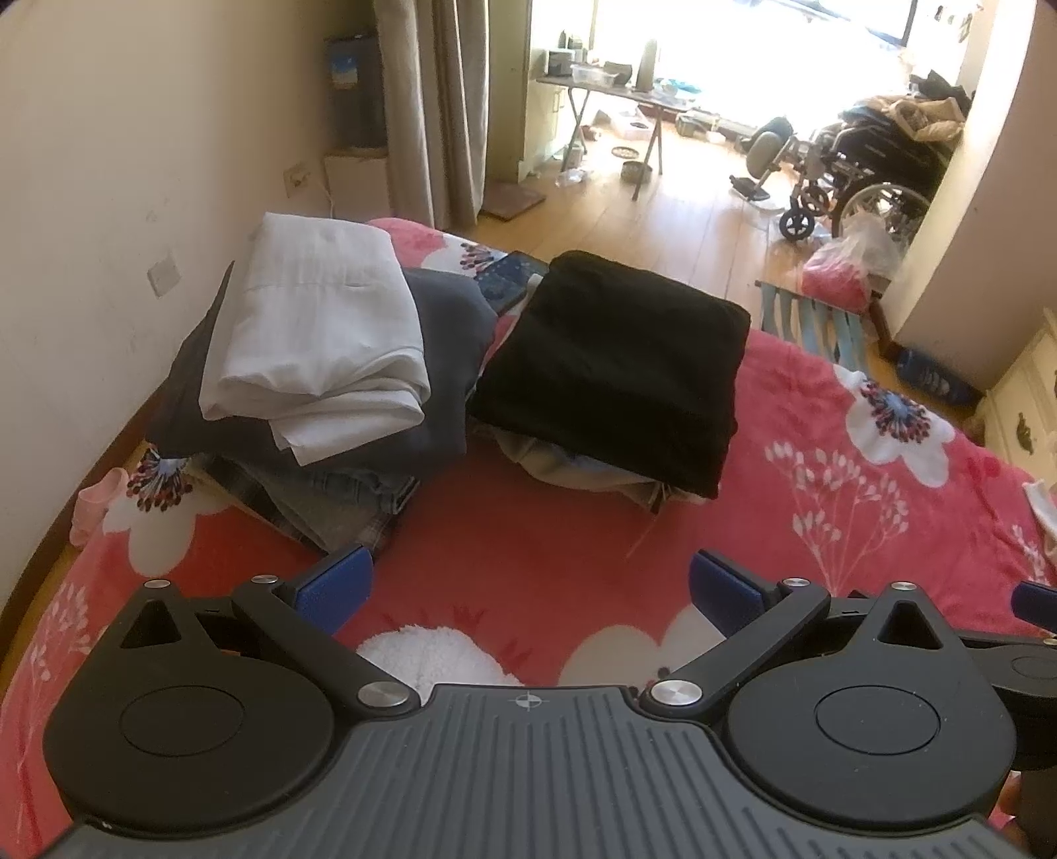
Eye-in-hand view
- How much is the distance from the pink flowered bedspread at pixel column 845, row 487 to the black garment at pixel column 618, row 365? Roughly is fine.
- Estimated: 286 mm.
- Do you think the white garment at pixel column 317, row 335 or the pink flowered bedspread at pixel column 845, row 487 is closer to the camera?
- The white garment is closer to the camera.
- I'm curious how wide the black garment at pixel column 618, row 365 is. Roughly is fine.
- I'd estimate 211 mm.
